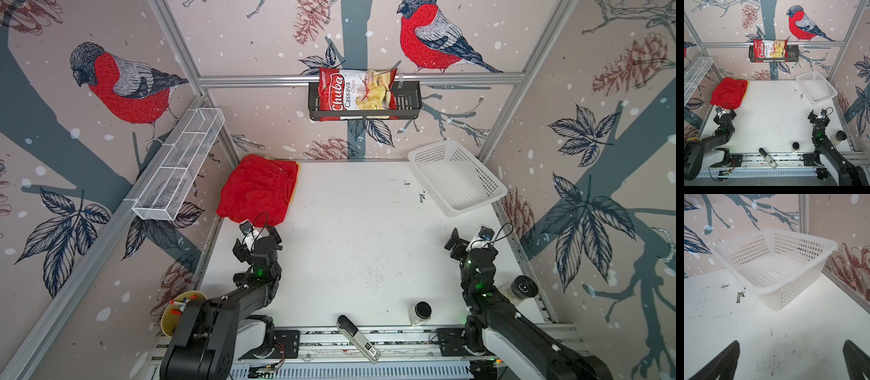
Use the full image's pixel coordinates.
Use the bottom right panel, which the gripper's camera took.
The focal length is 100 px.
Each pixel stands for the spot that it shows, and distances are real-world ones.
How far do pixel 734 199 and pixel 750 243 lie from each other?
6.21 inches

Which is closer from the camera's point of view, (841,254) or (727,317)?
(727,317)

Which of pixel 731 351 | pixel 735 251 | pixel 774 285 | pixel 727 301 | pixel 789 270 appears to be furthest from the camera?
pixel 735 251

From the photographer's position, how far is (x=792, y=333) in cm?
22.2

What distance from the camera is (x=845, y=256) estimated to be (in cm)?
32.2

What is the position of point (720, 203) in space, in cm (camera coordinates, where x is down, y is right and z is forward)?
(-29.9, -20.9, 42.8)

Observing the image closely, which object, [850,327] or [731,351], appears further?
[850,327]

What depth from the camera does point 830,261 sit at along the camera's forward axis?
407 millimetres

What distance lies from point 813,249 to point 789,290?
0.184m

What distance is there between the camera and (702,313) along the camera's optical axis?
0.320 m

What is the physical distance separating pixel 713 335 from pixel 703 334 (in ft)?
0.088

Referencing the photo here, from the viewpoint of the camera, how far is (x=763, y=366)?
19.1cm

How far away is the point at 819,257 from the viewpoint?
0.221m

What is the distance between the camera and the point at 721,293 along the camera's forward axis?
0.372 metres

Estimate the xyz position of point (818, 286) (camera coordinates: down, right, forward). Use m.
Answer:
(-0.001, 0.129, 0.308)

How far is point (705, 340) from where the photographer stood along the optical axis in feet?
0.841

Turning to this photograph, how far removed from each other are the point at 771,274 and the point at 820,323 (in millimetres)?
238

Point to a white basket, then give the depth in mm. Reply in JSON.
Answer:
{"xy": [775, 288], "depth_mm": 175}
